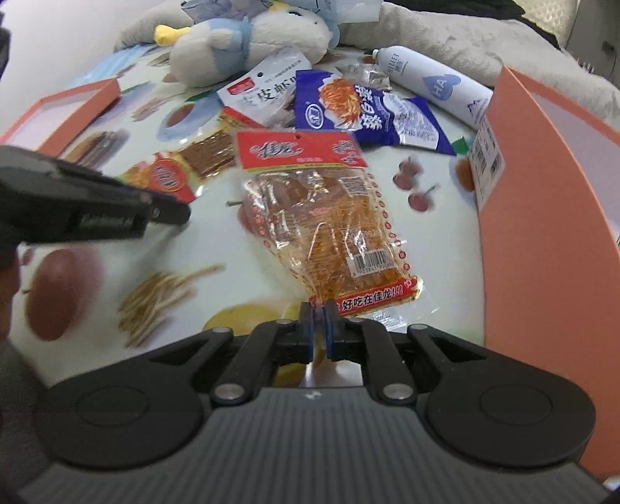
<question>Give the depth of the orange snack pack seen at column 322, row 217 relative to the camera. Answer in mm. No need to be exact.</question>
<answer>185 mm</answer>
<question>The printed tablecloth seen at column 97, row 291 vs the spot at pixel column 524, row 332: is the first one nearer the camera? Yes or no?</question>
<answer>no</answer>
<question>How far off is the tall orange box seen at column 550, row 194 from whoever took this picture? Answer in mm. No need to be exact.</question>
<answer>118 mm</answer>
